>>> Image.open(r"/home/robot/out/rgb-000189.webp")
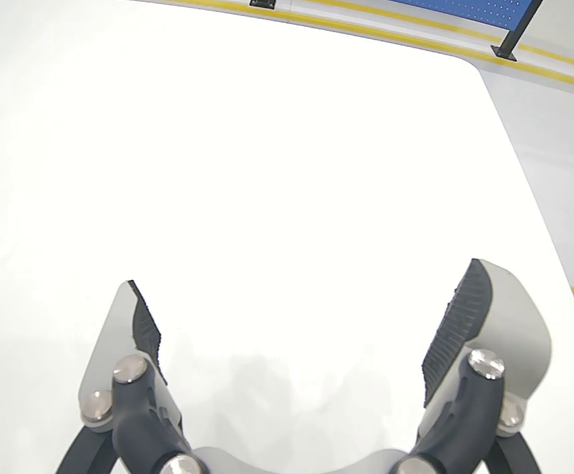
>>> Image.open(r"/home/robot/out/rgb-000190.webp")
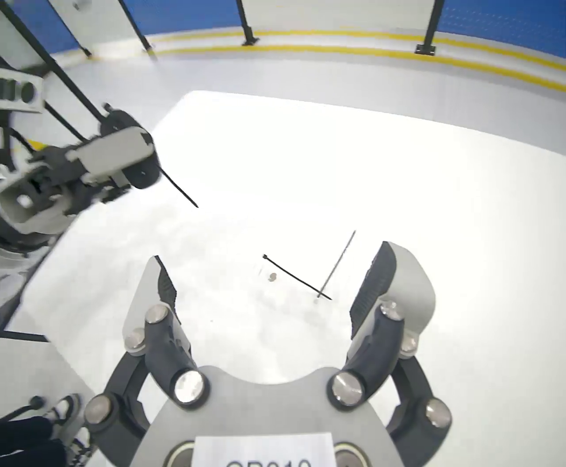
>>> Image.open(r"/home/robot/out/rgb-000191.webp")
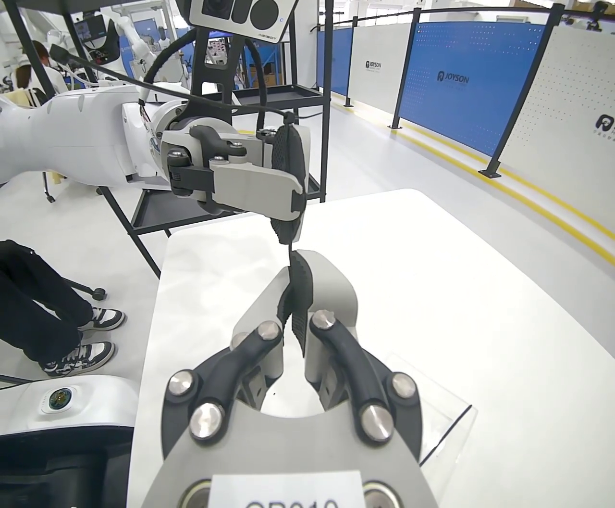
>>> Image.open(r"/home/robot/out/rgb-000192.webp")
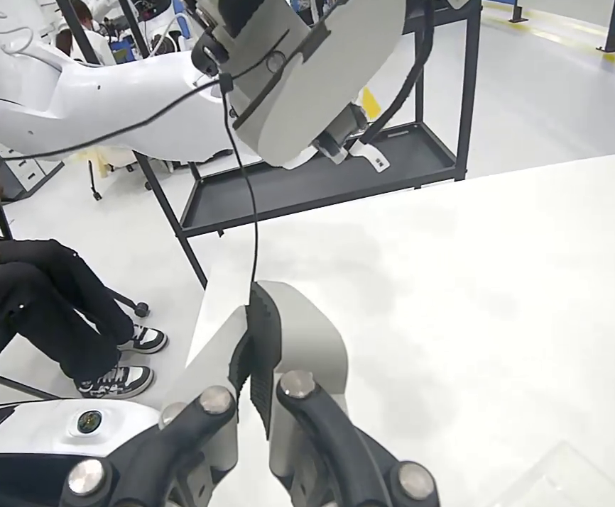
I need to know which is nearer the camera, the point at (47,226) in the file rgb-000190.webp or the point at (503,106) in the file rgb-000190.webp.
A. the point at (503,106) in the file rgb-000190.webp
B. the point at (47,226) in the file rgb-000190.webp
B
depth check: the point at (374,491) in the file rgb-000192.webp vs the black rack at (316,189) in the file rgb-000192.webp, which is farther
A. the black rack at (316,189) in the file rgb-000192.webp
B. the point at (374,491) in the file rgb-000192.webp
A
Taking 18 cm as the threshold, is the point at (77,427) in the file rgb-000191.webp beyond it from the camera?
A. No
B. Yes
B
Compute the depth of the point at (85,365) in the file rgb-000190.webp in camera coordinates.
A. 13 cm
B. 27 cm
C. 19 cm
B
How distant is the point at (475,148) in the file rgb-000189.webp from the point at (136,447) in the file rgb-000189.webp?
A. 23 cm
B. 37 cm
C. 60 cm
B
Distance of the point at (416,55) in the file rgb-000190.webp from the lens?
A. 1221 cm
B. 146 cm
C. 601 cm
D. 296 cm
B
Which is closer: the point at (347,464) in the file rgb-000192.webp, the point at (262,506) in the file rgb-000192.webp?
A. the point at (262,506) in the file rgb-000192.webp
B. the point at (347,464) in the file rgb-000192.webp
B
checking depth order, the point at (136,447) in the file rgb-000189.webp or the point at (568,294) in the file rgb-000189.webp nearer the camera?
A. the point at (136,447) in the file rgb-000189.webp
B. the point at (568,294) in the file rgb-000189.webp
A
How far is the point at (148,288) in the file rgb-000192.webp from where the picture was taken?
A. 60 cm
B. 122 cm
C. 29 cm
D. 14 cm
B
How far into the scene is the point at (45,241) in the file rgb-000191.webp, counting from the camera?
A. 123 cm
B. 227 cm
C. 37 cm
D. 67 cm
A
